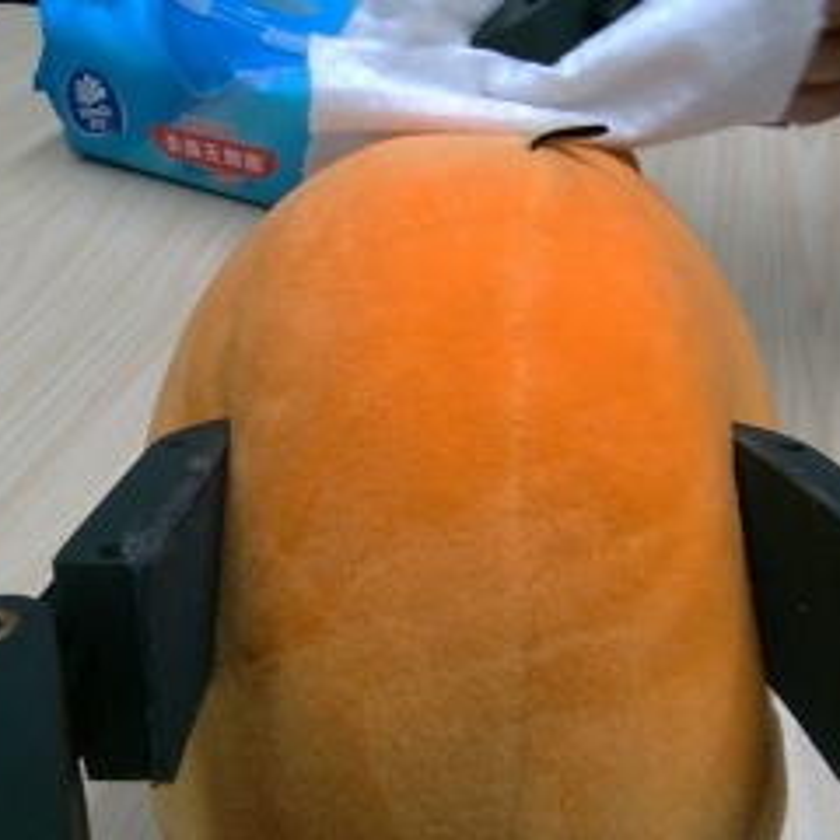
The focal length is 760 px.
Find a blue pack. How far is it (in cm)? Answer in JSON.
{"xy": [173, 78], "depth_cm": 29.5}
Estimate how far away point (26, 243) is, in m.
0.305
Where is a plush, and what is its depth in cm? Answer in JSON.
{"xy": [463, 348], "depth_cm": 7.9}
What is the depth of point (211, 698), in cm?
8.2
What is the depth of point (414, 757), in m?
0.070
